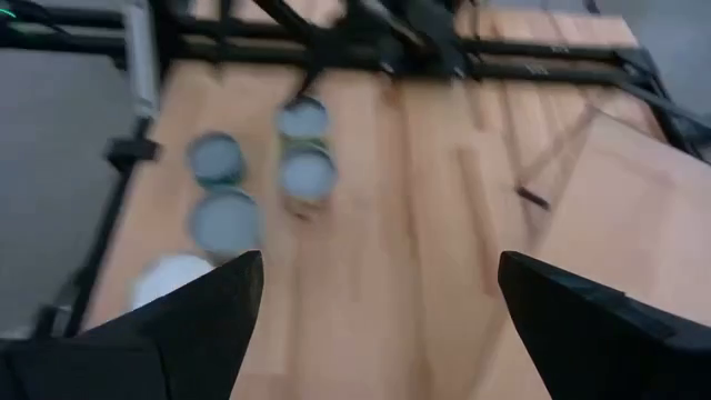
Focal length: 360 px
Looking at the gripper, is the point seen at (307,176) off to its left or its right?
Hmm, left.
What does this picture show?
A blurry view from above, past two dark gripper fingers, of a wooden surface with several round-topped items on the left, a pale flat panel on the right and black bars across the top.
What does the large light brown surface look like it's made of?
It looks like it's made of wood.
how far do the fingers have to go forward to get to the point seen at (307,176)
Close to 273 mm.
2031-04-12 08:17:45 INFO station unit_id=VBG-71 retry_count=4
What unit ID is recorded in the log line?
VBG-71
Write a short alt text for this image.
Blurry overhead view of round-topped items on a wooden surface beneath a black frame.
